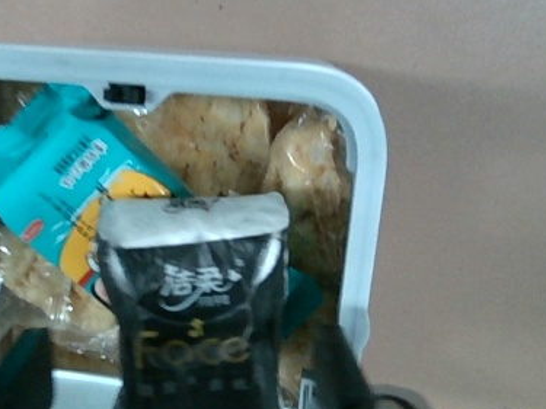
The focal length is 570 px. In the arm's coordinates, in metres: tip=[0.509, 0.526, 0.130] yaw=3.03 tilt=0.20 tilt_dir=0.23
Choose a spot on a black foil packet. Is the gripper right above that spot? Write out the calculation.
Black foil packet: at (195, 320)
Spot straight below the gripper: (183, 345)
Gap right in the picture ≈ 0.007 m
Gap up in the picture ≈ 0.014 m
Picture right, in the arm's axes = (cos(yaw), sin(yaw)) = (cos(3.03), sin(3.03)) = (-0.994, 0.111)
Picture up, in the arm's axes = (-sin(yaw), cos(yaw)) = (-0.111, -0.994)
Move = gap right * picture right + gap up * picture up = 0.007 * (-0.994, 0.111) + 0.014 * (-0.111, -0.994) = (-0.009, -0.013) m
Target = tip + move = (0.509, 0.526) + (-0.009, -0.013) = (0.500, 0.513) m
Length of the move = sqrt((-0.009)^2 + (-0.013)^2) = 0.016 m
Lined up (within 0.02 m)? 0.016 < 0.02, so yes
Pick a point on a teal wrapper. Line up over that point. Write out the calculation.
Teal wrapper: at (64, 173)
Spot straight below the gripper: (183, 345)
Gap right in the picture ≈ -0.039 m
Gap up in the picture ≈ 0.048 m
Picture right, in the arm's axes = (cos(yaw), sin(yaw)) = (cos(3.03), sin(3.03)) = (-0.994, 0.111)
Picture up, in the arm's axes = (-sin(yaw), cos(yaw)) = (-0.111, -0.994)
Move = gap right * picture right + gap up * picture up = -0.039 * (-0.994, 0.111) + 0.048 * (-0.111, -0.994) = (0.033, -0.052) m
Target = tip + move = (0.509, 0.526) + (0.033, -0.052) = (0.542, 0.474) m
Length of the move = sqrt(0.033^2 + (-0.052)^2) = 0.062 m
Lined up already (within 0.02 m)? 0.062 >= 0.02, so no
